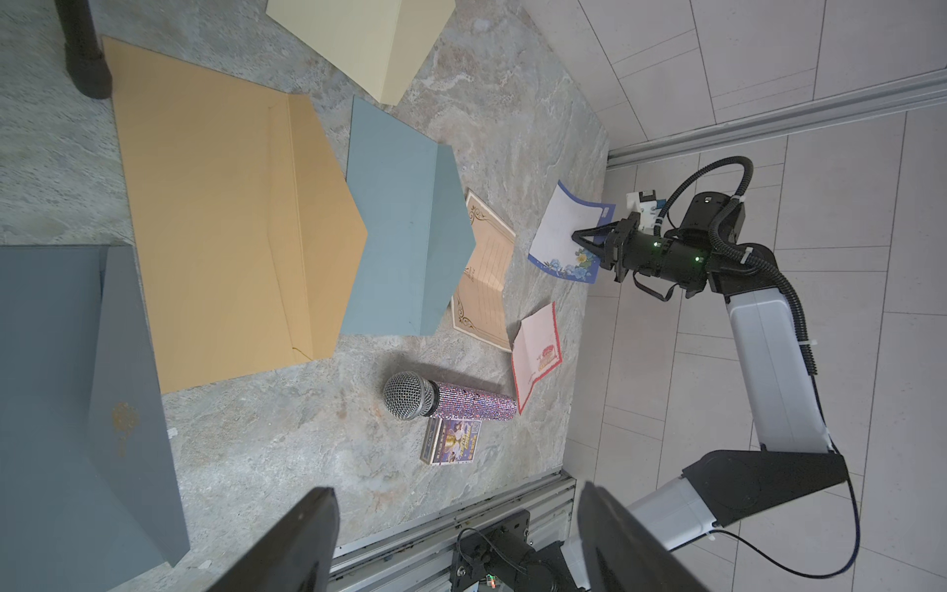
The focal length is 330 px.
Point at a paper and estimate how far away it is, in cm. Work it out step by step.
Pixel: (478, 311)
Edges: (480, 340), (485, 205)
Apparent size = sqrt((485 - 480)^2 + (340 - 205)^2) = 135 px
Actual size ≈ 18.1 cm
Depth = focal length * actual size / apparent size = 330 * 18.1 / 135 = 44.2 cm
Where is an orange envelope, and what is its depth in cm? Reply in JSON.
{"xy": [248, 225], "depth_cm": 26.7}
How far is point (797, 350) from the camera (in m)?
0.38
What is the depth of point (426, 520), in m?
0.46
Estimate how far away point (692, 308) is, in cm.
65.9
